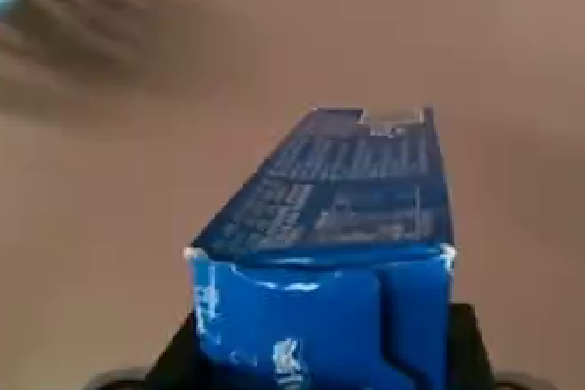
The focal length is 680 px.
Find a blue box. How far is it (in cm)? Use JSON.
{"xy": [321, 268], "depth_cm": 11.9}
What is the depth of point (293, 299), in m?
0.120
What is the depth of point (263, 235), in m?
0.130
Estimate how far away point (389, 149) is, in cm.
18.8
